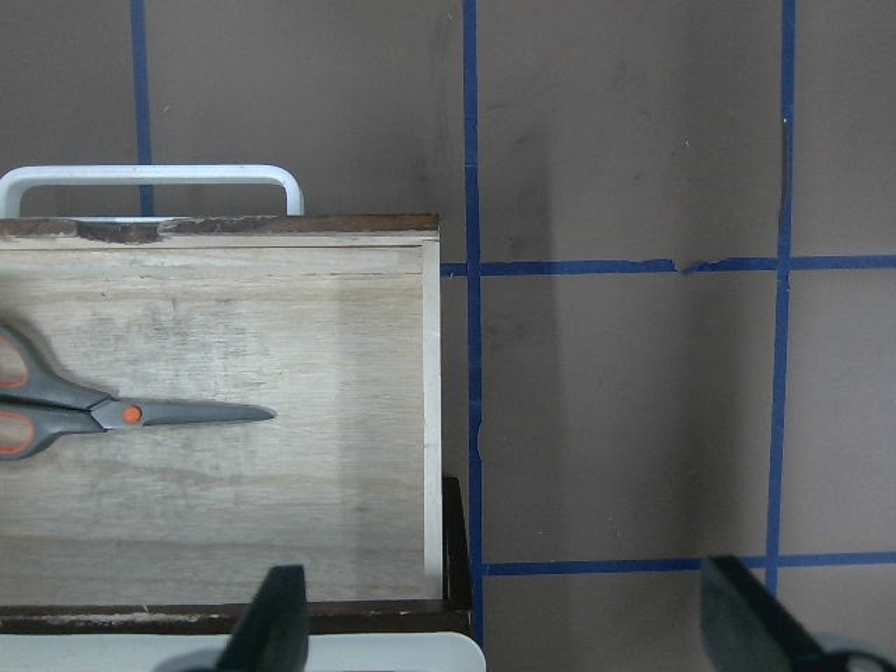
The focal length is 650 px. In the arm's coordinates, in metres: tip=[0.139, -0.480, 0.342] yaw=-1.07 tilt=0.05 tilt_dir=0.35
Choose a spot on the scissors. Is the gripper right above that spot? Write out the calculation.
Scissors: at (45, 406)
Going straight down, the gripper lands at: (465, 391)
Offset right in the image ≈ -0.248 m
Offset up in the image ≈ 0.013 m (measured in the arm's xy plane; from this camera angle, the point appears below the landing spot)
Image right, in the arm's axes = (cos(yaw), sin(yaw)) = (cos(-1.07), sin(-1.07)) = (0.480, -0.877)
Image up, in the arm's axes = (-sin(yaw), cos(yaw)) = (0.877, 0.480)
Move = offset right × image right + offset up × image up = -0.248 × (0.480, -0.877) + 0.013 × (0.877, 0.480) = (-0.108, 0.224) m
Goal = tip + move = (0.139, -0.480) + (-0.108, 0.224) = (0.031, -0.256) m
Length of the move = √((-0.108)² + 0.224²) = 0.249 m
Lined up (within 0.02 m)? 0.249 ≥ 0.02, so no
